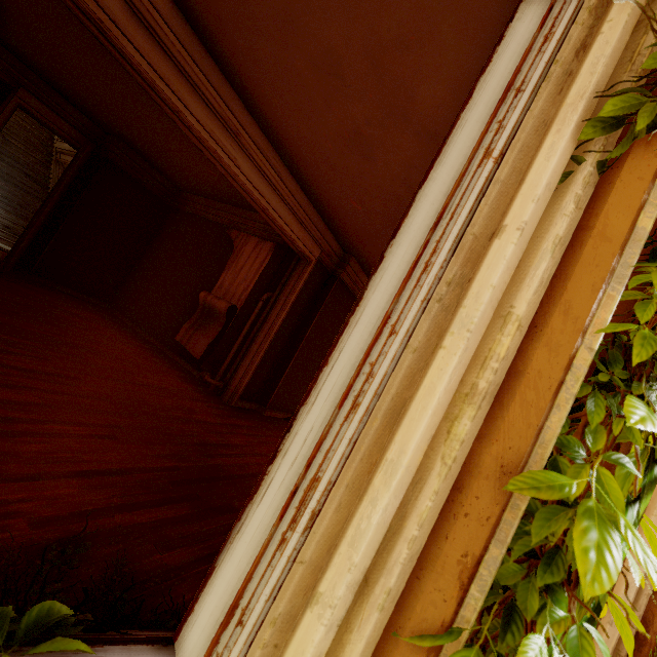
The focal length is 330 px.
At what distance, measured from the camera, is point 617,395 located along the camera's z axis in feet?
2.65

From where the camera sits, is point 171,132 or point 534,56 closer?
point 534,56

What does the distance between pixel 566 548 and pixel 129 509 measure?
8.26ft

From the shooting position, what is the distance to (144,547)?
6.56 feet

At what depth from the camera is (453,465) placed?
81cm

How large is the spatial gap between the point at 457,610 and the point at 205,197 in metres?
9.57

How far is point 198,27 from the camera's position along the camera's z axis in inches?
130

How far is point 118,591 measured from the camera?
160 centimetres

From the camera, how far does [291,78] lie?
3.30 metres

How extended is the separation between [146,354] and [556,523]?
7.00m

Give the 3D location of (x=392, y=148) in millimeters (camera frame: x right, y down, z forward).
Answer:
(681, -1912, 3486)

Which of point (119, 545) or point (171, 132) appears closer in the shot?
point (119, 545)

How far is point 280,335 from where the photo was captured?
662 cm

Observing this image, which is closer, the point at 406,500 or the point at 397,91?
the point at 406,500

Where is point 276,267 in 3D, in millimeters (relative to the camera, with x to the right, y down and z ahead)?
(-1107, -1304, 7012)

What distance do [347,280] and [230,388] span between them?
3393 millimetres

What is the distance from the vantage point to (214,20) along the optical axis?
3.12m

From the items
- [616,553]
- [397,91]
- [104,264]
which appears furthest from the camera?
[104,264]

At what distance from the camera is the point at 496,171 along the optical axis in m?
0.94

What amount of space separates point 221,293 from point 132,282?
3229mm

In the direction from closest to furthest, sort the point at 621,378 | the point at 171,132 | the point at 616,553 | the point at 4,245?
the point at 616,553 < the point at 621,378 < the point at 171,132 < the point at 4,245

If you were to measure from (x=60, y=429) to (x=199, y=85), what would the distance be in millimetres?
3706

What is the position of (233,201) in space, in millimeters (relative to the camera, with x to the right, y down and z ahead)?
(-2259, -3017, 7816)
